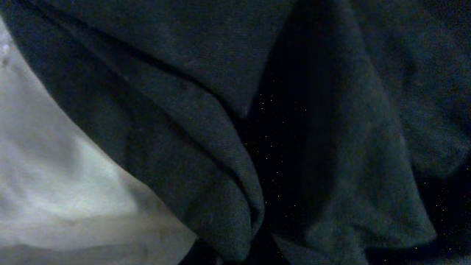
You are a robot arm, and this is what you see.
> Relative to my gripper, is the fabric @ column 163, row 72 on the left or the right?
left
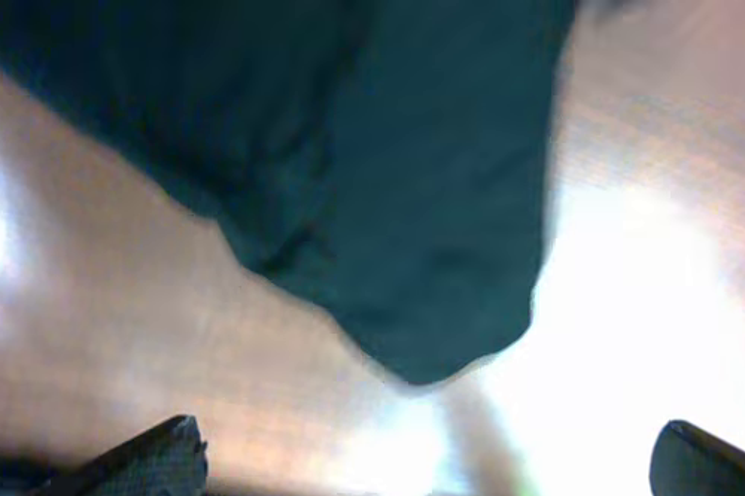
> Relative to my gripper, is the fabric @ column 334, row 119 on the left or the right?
left
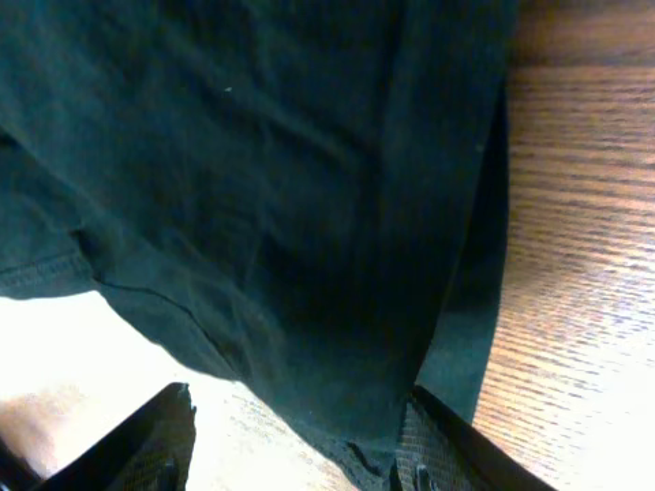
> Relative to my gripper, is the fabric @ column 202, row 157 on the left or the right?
left
